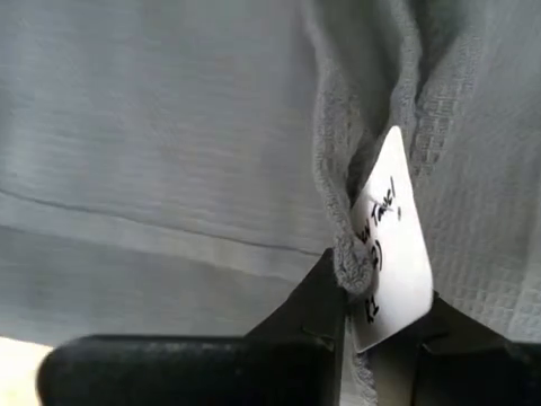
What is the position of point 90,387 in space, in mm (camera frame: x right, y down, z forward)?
(-18, 18, 38)

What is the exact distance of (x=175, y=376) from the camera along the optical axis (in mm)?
36

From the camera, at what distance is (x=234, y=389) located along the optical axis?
0.036 m

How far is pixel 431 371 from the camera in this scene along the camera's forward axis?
5.1cm

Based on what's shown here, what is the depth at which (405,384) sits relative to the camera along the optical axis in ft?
0.204

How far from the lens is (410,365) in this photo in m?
0.059

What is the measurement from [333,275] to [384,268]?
0.045 ft

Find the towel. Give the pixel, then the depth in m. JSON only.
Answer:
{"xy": [338, 265], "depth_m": 0.089}

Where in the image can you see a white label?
(393, 236)

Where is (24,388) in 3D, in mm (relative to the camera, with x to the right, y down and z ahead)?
(-126, 96, 199)

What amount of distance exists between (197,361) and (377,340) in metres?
0.053

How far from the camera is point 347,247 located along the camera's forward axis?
0.293ft

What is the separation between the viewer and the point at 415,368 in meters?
0.057

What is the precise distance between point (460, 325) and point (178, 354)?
48 mm

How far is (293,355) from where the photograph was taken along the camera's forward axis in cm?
3.4

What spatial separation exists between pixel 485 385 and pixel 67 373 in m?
0.043
